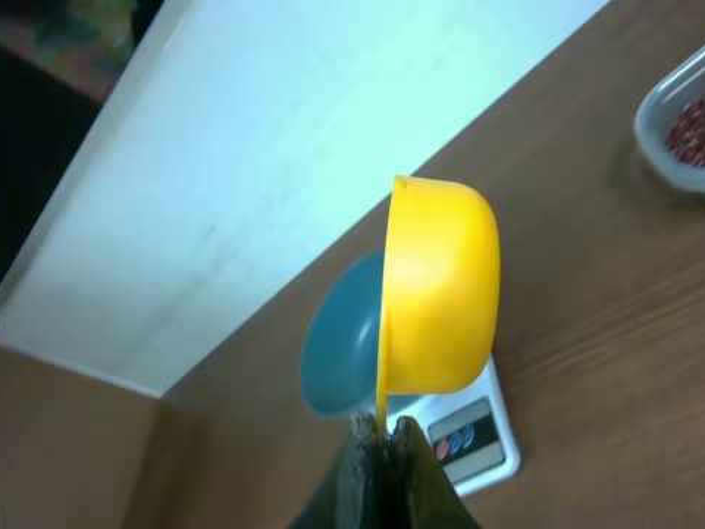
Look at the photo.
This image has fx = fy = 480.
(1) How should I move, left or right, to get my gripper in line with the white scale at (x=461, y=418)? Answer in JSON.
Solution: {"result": "right"}
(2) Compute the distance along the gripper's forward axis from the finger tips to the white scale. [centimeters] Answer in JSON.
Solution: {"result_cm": 24.5}
